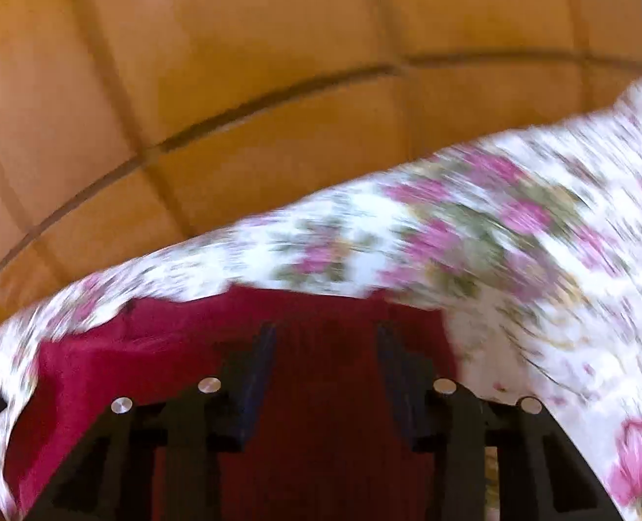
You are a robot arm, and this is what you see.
Operator: Estimate depth: the spot at x=215, y=219. (Unit: cm) Return JSON.
Robot: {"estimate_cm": 46.5}
Operator: So how far is the spot at x=378, y=59 from the spot at x=182, y=415 in cm? Return JSON.
Robot: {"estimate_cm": 42.0}
Operator: From where this photo was taken, how far away is the spot at x=378, y=59 in cm? Return JSON.
Robot: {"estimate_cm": 32.9}
